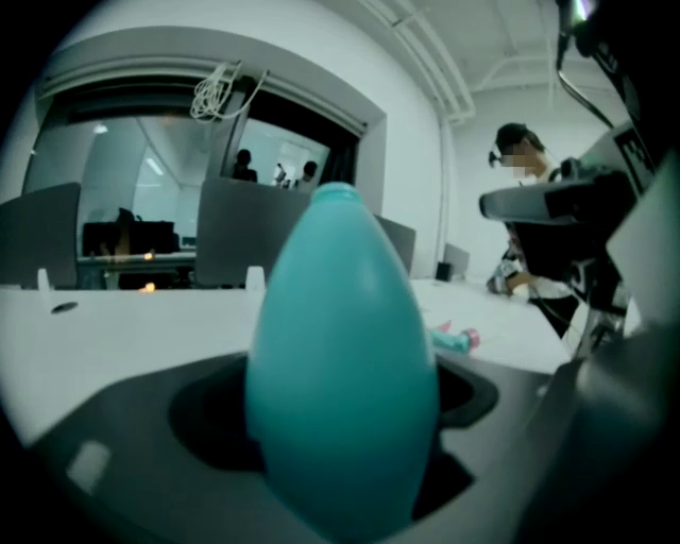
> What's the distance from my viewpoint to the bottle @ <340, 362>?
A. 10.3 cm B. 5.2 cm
B. 5.2 cm
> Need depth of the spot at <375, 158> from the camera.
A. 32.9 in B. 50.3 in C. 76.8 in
A. 32.9 in
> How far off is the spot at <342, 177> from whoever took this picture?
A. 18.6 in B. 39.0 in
B. 39.0 in
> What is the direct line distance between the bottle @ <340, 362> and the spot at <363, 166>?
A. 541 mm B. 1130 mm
B. 1130 mm
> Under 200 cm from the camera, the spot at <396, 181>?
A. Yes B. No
A. Yes
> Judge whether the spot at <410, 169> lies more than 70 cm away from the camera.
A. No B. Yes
B. Yes
